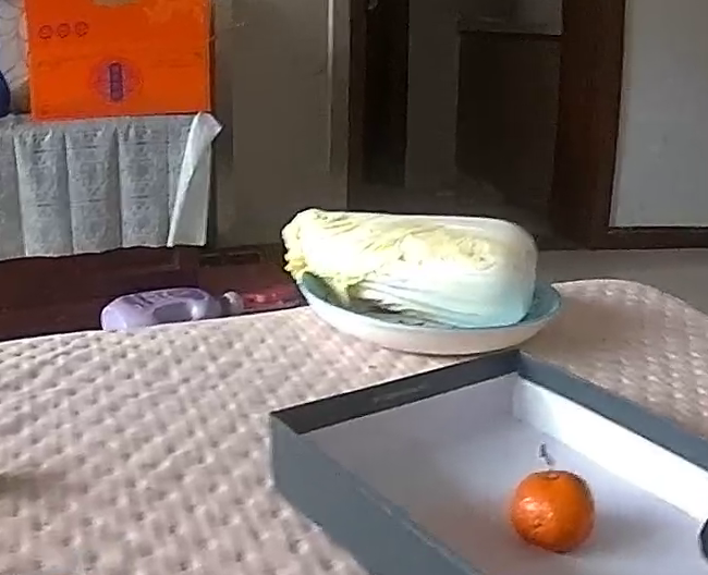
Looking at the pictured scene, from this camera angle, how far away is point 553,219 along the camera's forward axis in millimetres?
3064

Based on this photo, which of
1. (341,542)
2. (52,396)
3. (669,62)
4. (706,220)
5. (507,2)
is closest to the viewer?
(341,542)

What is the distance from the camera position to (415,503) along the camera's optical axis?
0.383 meters

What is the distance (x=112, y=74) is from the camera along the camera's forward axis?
1.710 metres

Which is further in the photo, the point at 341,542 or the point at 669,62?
the point at 669,62

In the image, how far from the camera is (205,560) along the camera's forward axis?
1.113ft

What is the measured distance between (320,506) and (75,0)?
1559 millimetres

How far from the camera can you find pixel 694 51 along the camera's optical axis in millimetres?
2788

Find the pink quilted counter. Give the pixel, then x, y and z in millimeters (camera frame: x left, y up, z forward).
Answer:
(144, 418), at (124, -77, 466)

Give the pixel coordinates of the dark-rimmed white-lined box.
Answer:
(367, 472)

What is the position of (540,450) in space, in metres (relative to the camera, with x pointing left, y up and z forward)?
(-0.107, -0.089, 0.447)

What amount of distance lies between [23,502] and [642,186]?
9.310 feet

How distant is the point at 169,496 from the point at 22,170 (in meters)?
1.476

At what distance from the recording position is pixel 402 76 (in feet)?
11.987

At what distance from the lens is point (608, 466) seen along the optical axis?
1.408 feet

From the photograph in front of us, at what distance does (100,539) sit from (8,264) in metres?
1.525

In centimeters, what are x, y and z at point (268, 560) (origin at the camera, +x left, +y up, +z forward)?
(3.7, -11.9, 34.2)

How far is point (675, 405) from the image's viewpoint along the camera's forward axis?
0.517 m

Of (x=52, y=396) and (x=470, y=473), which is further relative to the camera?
(x=52, y=396)
